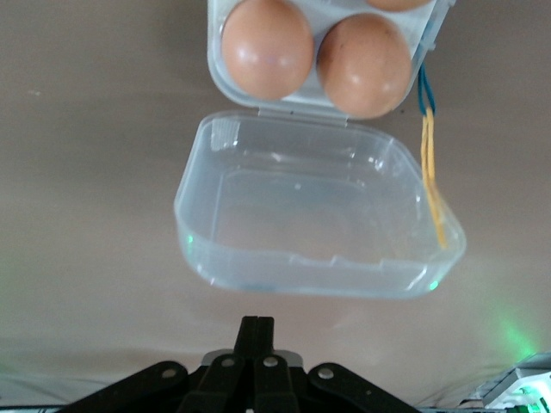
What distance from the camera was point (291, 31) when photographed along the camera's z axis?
140 millimetres

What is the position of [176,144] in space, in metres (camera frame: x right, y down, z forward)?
(-0.070, -0.045, 0.227)

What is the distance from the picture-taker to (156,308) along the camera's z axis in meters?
0.370

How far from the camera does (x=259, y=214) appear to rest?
0.207 m

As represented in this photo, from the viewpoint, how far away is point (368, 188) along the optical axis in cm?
18.0

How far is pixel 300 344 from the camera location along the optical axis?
1.456ft

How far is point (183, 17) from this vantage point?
0.574 ft

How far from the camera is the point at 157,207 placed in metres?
0.267

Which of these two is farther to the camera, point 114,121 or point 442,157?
point 442,157

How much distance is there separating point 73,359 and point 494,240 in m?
0.536

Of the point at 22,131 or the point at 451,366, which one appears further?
the point at 451,366

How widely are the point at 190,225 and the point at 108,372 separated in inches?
19.07

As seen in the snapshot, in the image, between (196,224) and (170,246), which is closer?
(196,224)

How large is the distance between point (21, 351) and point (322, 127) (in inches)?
19.61

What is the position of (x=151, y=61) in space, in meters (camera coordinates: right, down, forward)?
(-0.072, -0.085, 0.190)

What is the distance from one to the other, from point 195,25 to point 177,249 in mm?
189

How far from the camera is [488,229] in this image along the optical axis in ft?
0.972
